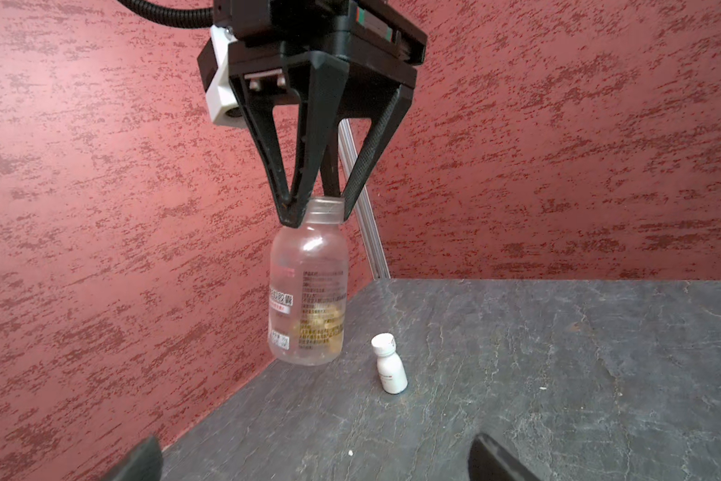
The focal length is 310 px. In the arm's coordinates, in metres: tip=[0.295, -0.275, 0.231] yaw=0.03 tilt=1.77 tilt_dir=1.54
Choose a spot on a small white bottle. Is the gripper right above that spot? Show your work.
Small white bottle: pixel (390, 366)
Spot straight below the gripper: below the picture
Gap right in the picture ≈ 0.054 m
Gap up in the picture ≈ 0.300 m
Picture right, in the arm's axes = (cos(yaw), sin(yaw)) = (cos(0.03), sin(0.03)) = (1.000, 0.030)
Picture up, in the arm's axes = (-sin(yaw), cos(yaw)) = (-0.030, 1.000)
Move = gap right × picture right + gap up × picture up = 0.054 × (1.000, 0.030) + 0.300 × (-0.030, 1.000) = (0.045, 0.302) m
Goal = tip + move = (0.295, -0.275) + (0.045, 0.302) = (0.340, 0.027) m
Distance to move = √(0.045² + 0.302²) = 0.305 m
Lined up (within 0.02 m)? 0.305 ≥ 0.02, so no
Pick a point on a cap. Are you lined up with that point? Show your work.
Cap: pixel (325, 208)
Spot straight below the gripper: below the picture
Gap right in the picture ≈ 0.027 m
Gap up in the picture ≈ 0.105 m
Picture right, in the arm's axes = (cos(yaw), sin(yaw)) = (cos(0.03), sin(0.03)) = (1.000, 0.030)
Picture up, in the arm's axes = (-sin(yaw), cos(yaw)) = (-0.030, 1.000)
Move = gap right × picture right + gap up × picture up = 0.027 × (1.000, 0.030) + 0.105 × (-0.030, 1.000) = (0.024, 0.106) m
Goal = tip + move = (0.295, -0.275) + (0.024, 0.106) = (0.319, -0.169) m
Distance to move = √(0.024² + 0.106²) = 0.109 m
Lined up (within 0.02 m)? 0.109 ≥ 0.02, so no
